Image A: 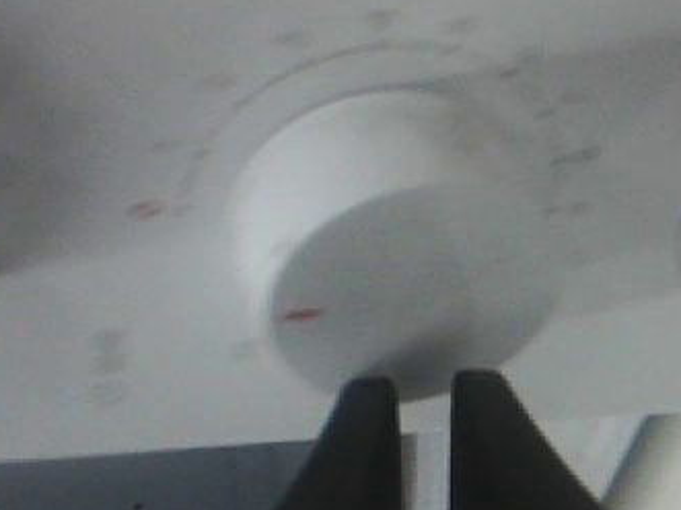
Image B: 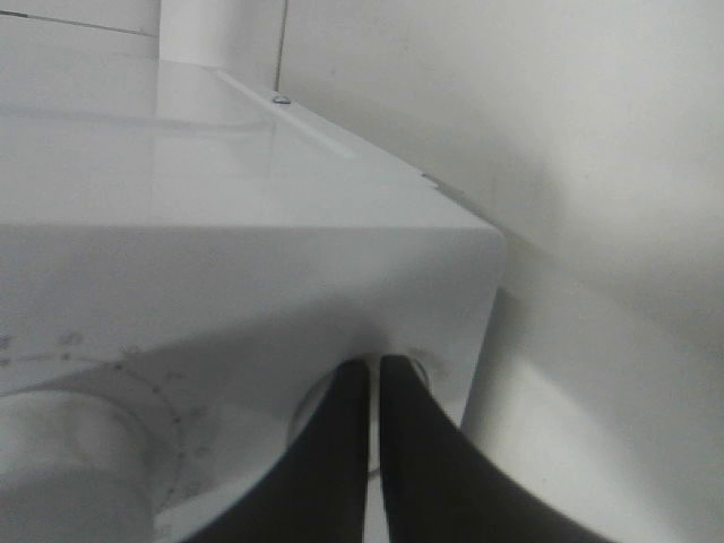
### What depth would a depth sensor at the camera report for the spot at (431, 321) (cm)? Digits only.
12.4

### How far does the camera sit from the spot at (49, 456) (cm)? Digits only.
8.2

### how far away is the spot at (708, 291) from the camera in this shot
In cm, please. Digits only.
10.3

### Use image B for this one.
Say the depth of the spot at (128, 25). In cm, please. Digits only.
76.3

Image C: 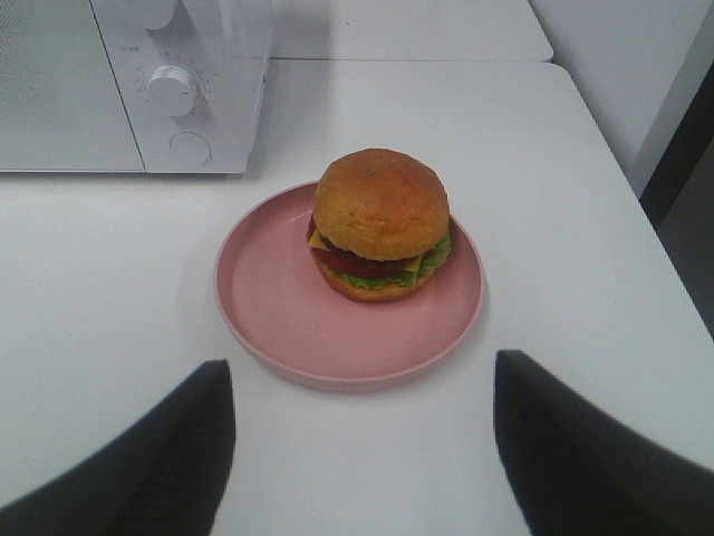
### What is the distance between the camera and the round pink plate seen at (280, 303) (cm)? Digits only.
44.1

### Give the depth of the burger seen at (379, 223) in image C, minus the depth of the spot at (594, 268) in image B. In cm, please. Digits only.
26.1

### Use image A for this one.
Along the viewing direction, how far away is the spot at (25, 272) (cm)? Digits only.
12.4

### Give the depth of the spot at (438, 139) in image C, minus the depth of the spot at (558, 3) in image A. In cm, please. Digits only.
48.6

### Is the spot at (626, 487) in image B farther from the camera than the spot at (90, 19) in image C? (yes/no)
no

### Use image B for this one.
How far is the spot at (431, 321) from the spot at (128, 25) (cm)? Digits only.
78.6

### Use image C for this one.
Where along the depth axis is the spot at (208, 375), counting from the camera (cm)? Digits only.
10.6

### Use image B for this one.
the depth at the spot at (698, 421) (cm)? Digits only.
10.4

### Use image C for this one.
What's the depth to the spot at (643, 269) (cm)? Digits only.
48.1

